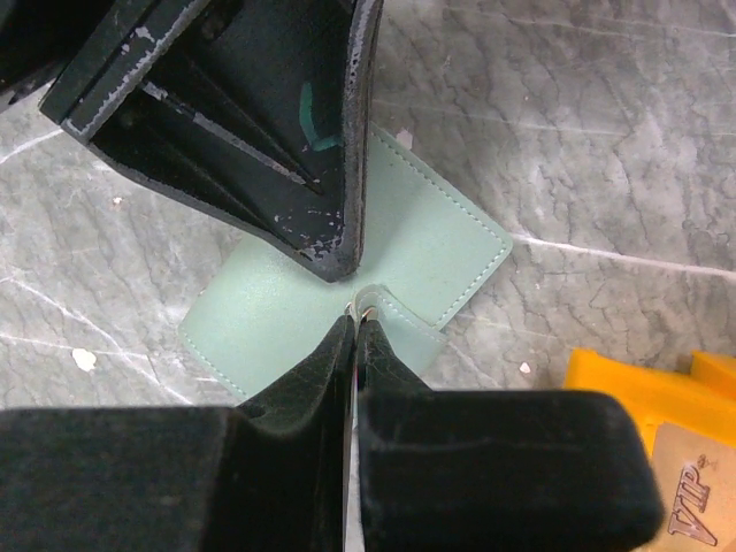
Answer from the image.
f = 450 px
Checking: how far is point (339,47) from my camera right now?
Answer: ~91 millimeters
From the camera, how far is point (656,285)?
Answer: ~166 millimeters
what is distance between point (607,23) and point (339,47)
Answer: ~114 millimeters
Measure the straight-line distance from point (656,285) to point (87,330).
Answer: ~226 millimeters
I'd like the distance from the camera to point (147,334).
Answer: ~185 millimeters
